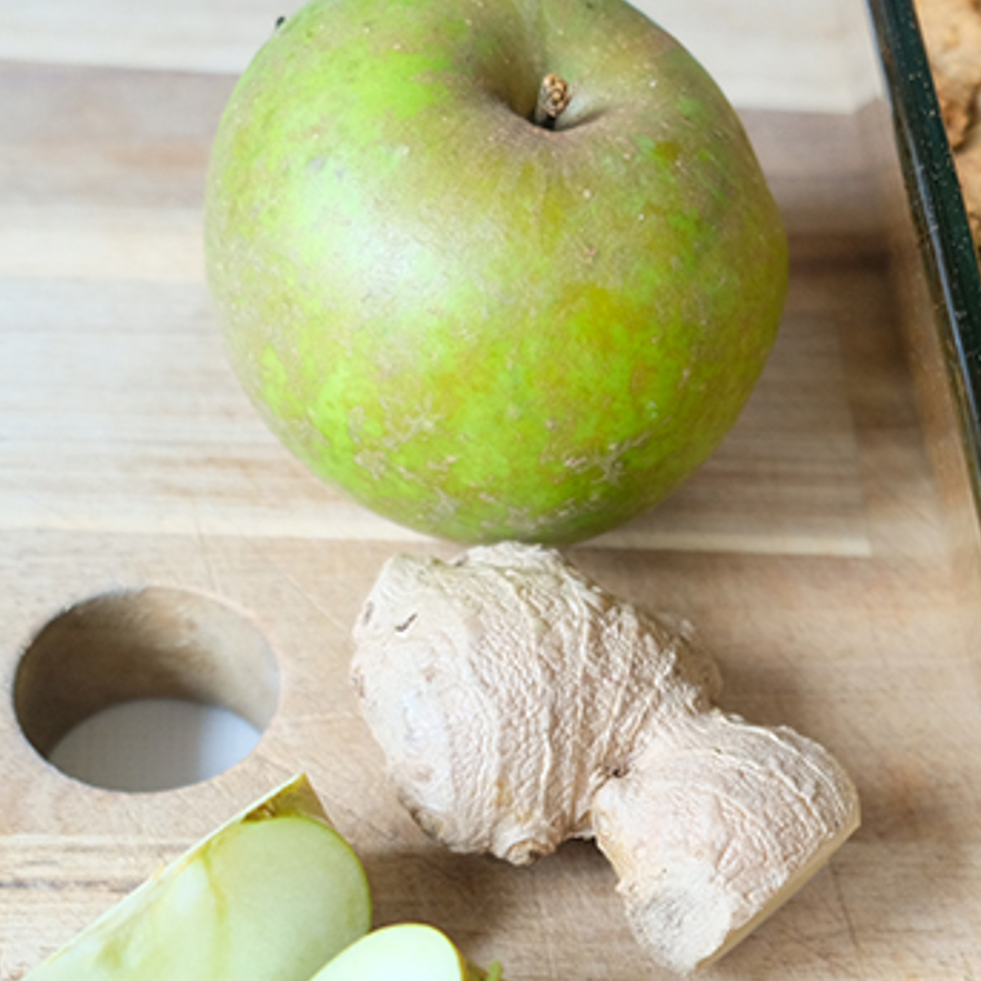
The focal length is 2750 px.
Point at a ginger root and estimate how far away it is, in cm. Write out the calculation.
Location: (587, 742)
Opposite edges: (364, 604), (805, 879)
Span in pixels = √((805 − 364)² + (879 − 604)²) = 520 px
True span ≈ 6.6 cm
Depth = focal length × true span / span in pixels = 2750 × 6.6 / 520 = 34.9 cm
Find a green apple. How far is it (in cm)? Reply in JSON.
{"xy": [490, 244], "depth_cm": 34.2}
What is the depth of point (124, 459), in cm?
38.6
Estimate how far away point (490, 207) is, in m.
0.34
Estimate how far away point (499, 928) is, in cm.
35.9
